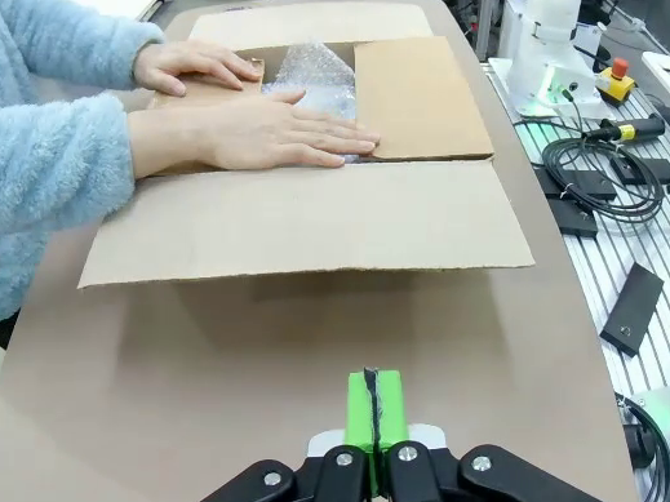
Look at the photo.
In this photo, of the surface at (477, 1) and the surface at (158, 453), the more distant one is the surface at (477, 1).
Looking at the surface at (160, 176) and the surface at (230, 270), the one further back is the surface at (160, 176).
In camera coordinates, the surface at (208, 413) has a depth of 36 centimetres.
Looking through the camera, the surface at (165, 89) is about 49 centimetres away.
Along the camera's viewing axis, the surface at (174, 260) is 33 centimetres out.
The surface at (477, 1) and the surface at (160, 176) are 247 centimetres apart.
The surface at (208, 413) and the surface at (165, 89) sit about 36 centimetres from each other.
